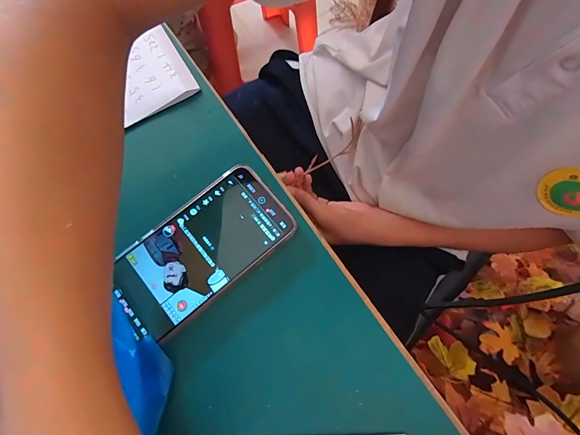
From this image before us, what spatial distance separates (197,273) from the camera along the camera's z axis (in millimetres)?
261

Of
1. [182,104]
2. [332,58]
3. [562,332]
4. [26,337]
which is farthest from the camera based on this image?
[562,332]

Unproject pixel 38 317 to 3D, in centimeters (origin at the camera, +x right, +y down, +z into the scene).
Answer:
(-10.0, 4.0, 13.1)

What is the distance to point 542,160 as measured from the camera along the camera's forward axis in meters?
0.255

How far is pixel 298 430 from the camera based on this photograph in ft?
0.779

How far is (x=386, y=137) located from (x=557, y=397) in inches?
19.01

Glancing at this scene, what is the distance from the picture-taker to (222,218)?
274 mm

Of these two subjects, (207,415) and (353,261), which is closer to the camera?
(207,415)

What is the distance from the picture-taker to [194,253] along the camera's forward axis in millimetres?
265

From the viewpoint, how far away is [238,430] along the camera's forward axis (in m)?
0.238

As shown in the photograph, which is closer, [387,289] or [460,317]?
[387,289]

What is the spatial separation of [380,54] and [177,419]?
15.93 inches

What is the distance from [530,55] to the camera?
0.674ft

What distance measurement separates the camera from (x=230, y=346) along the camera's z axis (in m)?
0.265

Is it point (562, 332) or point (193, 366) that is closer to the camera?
point (193, 366)

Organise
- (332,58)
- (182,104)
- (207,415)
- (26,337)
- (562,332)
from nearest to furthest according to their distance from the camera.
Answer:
(26,337) → (207,415) → (182,104) → (332,58) → (562,332)

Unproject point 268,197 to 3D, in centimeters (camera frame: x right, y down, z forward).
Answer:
(-1.8, -1.7, 27.7)

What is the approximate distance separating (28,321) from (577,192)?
13.71 inches

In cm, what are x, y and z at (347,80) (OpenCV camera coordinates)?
(7.3, -17.5, 42.3)

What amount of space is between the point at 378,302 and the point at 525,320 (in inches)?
18.39

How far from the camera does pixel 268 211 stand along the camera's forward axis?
274 mm

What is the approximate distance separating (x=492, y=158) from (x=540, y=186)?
4.2 cm

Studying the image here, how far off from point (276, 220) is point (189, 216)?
0.236 ft
